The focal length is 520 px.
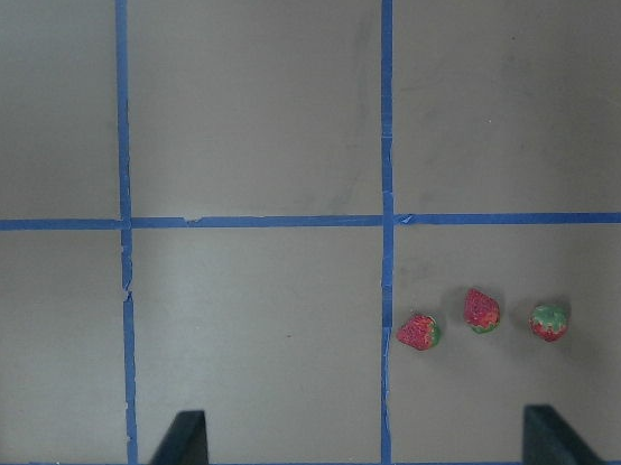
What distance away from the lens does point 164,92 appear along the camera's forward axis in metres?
0.48

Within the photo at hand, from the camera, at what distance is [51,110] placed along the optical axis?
481 mm

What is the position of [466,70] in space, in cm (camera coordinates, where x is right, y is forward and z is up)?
(14.1, 46.6, 14.7)

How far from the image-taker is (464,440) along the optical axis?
49.1 centimetres

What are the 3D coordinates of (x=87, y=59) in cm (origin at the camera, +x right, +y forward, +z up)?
(-20.2, 47.7, 15.7)

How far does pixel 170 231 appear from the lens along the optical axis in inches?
19.10

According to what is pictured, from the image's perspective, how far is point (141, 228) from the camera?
1.594 feet

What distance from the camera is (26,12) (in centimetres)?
47.5

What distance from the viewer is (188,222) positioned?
48.4 cm

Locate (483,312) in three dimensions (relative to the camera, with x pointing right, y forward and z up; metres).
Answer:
(0.152, 0.454, -0.070)

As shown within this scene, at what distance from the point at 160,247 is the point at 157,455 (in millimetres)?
381

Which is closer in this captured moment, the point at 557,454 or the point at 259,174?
the point at 557,454

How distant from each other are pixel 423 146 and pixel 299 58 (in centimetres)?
13.7

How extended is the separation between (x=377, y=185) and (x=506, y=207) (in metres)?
0.12

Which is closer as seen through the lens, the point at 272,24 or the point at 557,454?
the point at 557,454

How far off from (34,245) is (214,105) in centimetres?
21.3

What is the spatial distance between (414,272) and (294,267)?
0.11 meters

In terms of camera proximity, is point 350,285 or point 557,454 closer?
point 557,454

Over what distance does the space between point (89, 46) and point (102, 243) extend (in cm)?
18.0

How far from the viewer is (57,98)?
480mm

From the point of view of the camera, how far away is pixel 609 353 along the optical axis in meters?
0.48
